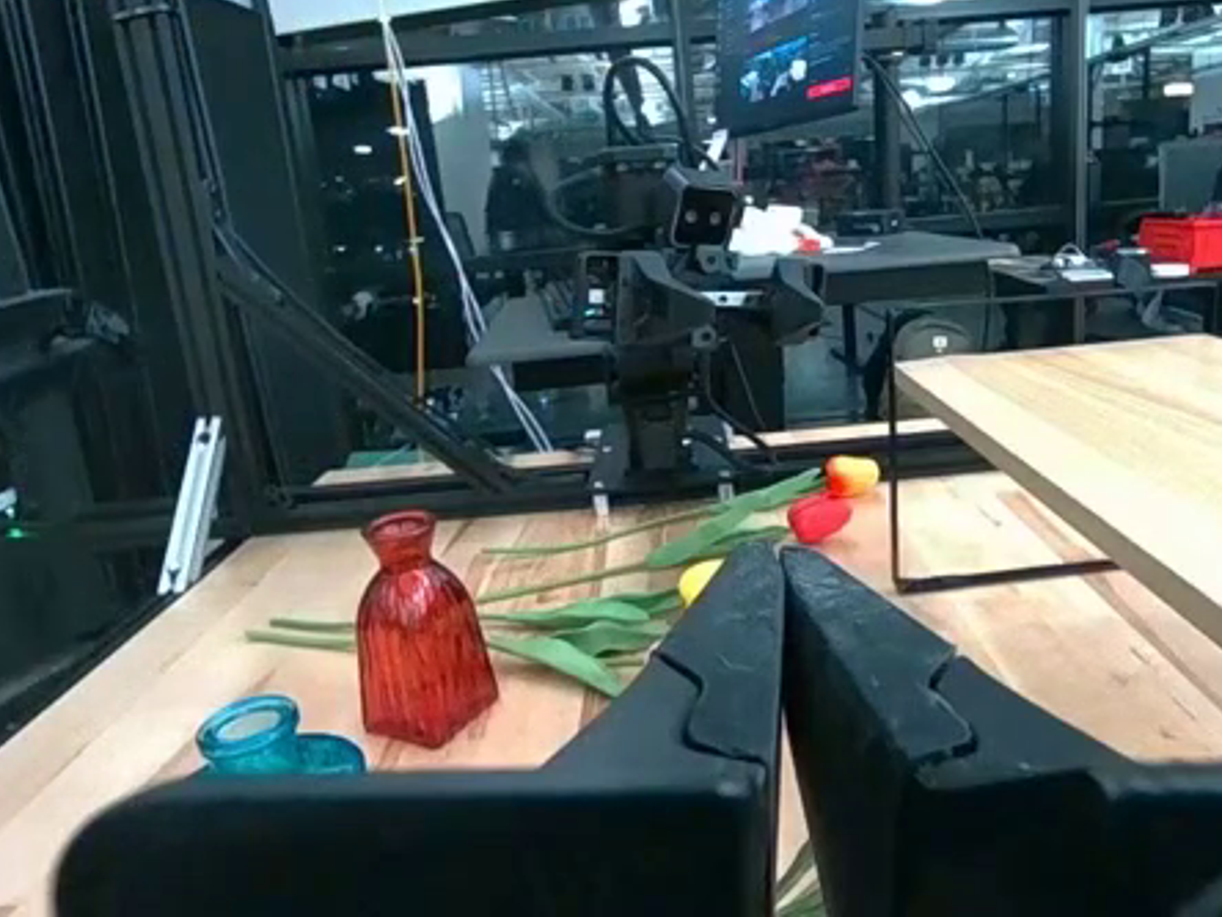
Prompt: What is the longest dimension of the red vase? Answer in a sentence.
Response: I'd say 12 centimeters.

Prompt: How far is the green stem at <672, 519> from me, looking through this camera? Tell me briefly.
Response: Roughly 73 centimeters.

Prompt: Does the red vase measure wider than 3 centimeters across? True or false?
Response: True

